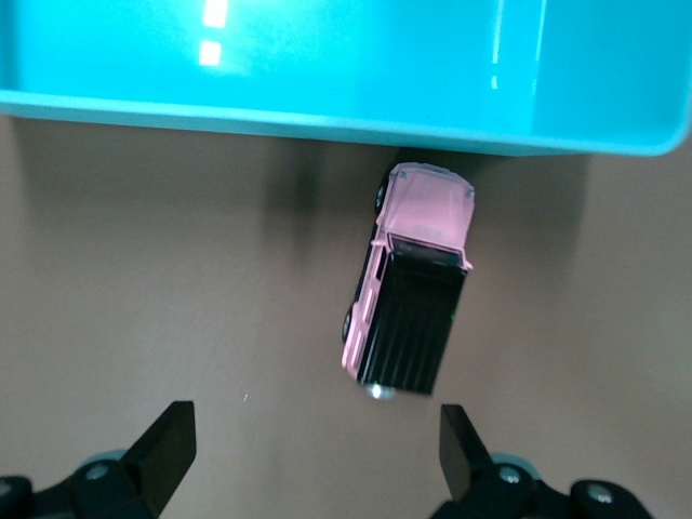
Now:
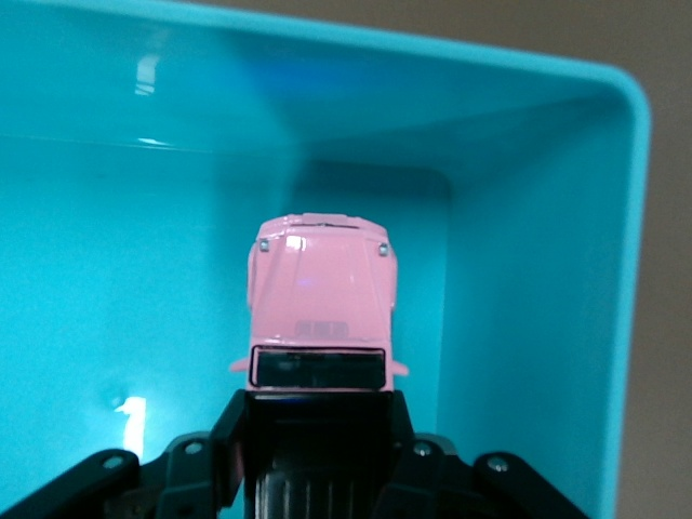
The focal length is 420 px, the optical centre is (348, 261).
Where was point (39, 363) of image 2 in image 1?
out of view
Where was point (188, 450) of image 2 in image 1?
on the gripper
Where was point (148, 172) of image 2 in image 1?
out of view
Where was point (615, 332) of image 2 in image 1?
out of view
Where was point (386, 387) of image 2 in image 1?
moved
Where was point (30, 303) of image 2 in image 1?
out of view
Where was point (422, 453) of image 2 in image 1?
on the gripper
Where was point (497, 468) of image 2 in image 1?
on the gripper
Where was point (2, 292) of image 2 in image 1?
out of view
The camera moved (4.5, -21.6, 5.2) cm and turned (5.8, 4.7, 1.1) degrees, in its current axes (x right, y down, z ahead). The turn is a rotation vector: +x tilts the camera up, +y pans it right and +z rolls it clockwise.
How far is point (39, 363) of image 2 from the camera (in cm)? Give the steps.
Same point in image 1: out of view, so can't triangulate
Estimated depth ~ 18.7 cm
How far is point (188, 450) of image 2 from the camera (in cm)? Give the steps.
Same point in image 1: it moves with the camera, so can't triangulate
Estimated depth ~ 11.4 cm
